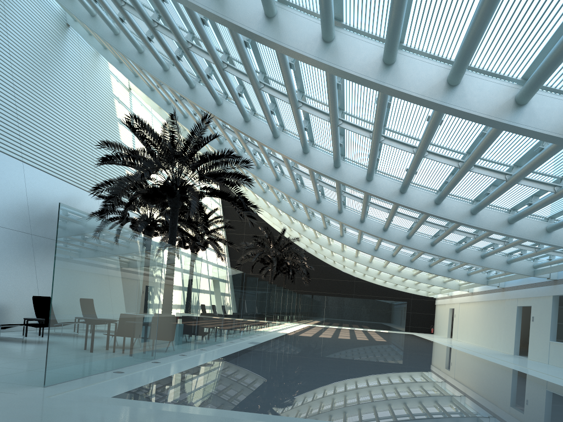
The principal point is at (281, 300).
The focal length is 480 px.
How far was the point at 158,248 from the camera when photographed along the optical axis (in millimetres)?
10428

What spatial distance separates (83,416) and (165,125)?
11.6 metres

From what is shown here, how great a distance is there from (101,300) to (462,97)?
21.2ft

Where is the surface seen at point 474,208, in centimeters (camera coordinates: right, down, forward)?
(491, -233, 1219)

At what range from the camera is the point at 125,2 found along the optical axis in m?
10.9

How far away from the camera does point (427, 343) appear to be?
88.7 ft

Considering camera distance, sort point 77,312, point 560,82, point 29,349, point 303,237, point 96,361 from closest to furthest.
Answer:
point 560,82 < point 77,312 < point 96,361 < point 29,349 < point 303,237

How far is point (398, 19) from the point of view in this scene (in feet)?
19.0

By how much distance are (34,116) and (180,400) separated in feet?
50.7

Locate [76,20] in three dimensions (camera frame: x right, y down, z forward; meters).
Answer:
(-8.41, -11.51, 19.69)

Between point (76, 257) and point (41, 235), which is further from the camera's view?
point (41, 235)

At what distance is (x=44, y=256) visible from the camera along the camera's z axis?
16.9m

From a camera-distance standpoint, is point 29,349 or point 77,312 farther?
point 29,349

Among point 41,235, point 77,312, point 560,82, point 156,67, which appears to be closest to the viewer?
point 560,82

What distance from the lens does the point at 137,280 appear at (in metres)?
9.55

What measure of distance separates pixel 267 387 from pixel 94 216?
13.4 feet

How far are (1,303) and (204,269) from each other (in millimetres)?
6319

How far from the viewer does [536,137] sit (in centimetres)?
672

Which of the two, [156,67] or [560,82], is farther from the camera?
[156,67]

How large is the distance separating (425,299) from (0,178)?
1387 inches

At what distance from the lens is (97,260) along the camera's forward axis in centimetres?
797

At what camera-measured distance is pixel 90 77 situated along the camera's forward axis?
884 inches

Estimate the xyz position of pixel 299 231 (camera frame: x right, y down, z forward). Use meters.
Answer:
(1.21, -4.52, 31.56)
